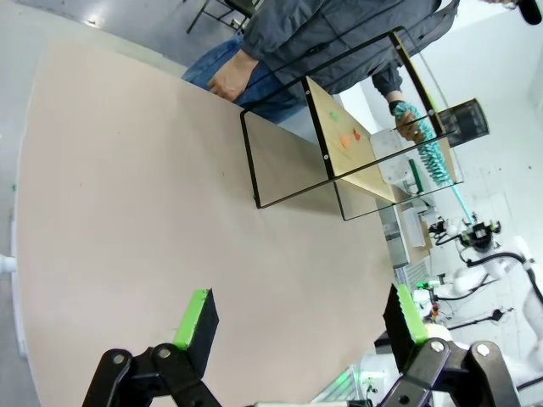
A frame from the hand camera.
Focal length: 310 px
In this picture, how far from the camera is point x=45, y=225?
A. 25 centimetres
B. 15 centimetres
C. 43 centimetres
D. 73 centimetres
A. 25 centimetres
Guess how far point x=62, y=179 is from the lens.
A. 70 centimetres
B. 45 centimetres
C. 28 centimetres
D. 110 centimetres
C. 28 centimetres
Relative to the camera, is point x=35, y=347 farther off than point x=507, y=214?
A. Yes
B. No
B. No
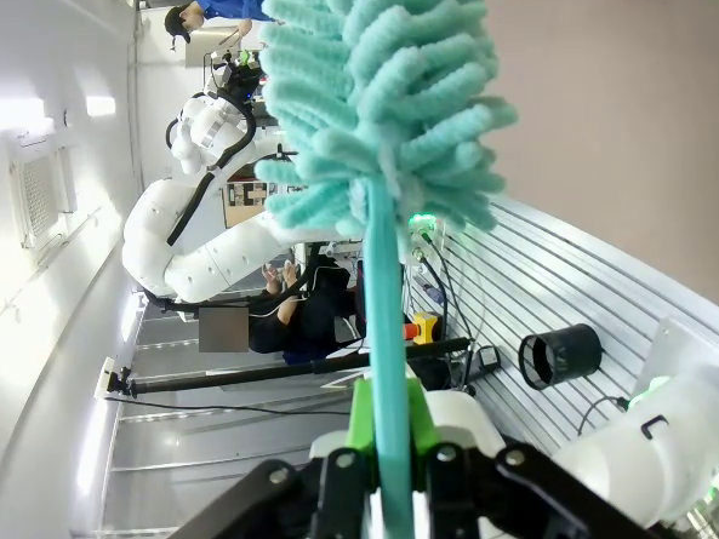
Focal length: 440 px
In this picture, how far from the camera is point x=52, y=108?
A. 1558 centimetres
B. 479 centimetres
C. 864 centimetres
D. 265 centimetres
D. 265 centimetres
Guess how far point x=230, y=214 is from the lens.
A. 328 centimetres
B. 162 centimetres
A. 328 centimetres
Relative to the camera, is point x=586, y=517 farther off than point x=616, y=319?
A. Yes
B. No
B. No
